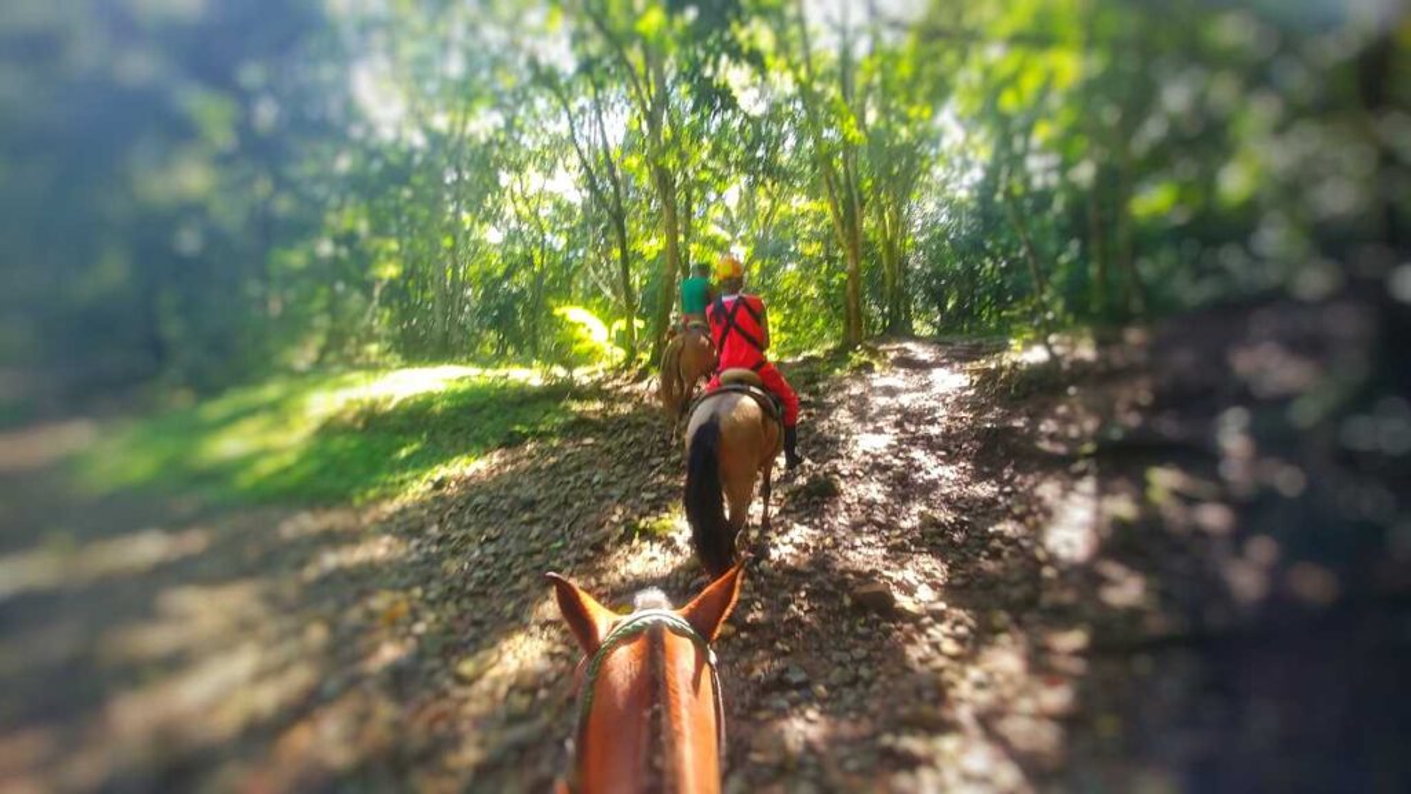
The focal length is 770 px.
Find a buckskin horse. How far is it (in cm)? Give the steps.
Position in the image: (728, 463)
Edge pixels: (710, 574), (746, 371)
Apparent span = sqrt((746 - 710)**2 + (574 - 371)**2) = 206 px
Actual span ~ 130.8 cm
Distance from the camera = focal length * actual span / apparent span = 770 * 130.8 / 206 = 488.9 cm
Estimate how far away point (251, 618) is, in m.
1.858
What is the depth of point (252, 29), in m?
1.916
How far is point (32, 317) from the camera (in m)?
1.698
